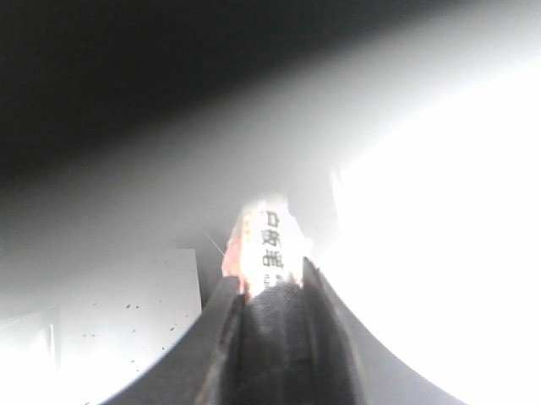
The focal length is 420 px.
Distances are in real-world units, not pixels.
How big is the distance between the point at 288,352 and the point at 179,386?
24 millimetres

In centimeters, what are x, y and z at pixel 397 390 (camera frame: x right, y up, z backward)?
(1.9, -3.0, -6.3)

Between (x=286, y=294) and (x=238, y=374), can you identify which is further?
(x=286, y=294)

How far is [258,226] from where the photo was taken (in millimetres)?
133

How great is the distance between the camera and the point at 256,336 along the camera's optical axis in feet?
0.27

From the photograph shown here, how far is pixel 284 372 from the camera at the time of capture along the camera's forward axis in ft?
0.24

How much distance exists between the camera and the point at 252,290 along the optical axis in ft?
0.34

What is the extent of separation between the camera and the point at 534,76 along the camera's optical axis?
27.8 cm

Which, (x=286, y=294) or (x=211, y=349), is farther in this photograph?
(x=286, y=294)

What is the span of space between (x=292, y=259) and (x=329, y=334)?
0.04 m

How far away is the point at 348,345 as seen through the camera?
0.248 ft

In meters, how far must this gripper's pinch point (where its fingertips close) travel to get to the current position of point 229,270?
0.02

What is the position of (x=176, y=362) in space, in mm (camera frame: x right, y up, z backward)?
(-16, -30, -74)

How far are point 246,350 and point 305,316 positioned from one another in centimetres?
2.0

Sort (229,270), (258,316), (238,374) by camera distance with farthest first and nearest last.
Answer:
(229,270)
(258,316)
(238,374)

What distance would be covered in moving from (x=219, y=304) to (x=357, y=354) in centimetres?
3.9

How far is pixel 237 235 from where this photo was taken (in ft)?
0.43

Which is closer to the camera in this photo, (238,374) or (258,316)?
(238,374)

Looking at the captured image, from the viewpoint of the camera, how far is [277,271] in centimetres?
11.7

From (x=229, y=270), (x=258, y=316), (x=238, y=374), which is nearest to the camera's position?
(x=238, y=374)

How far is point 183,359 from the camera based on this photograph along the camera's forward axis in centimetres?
7.4

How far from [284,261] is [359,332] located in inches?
1.67

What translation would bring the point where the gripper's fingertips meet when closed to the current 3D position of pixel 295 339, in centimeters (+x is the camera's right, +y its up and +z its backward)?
(0.3, 0.2, 3.2)

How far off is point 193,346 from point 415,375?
40 mm

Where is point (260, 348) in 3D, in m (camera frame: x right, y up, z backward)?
(-0.001, -0.029, -0.077)
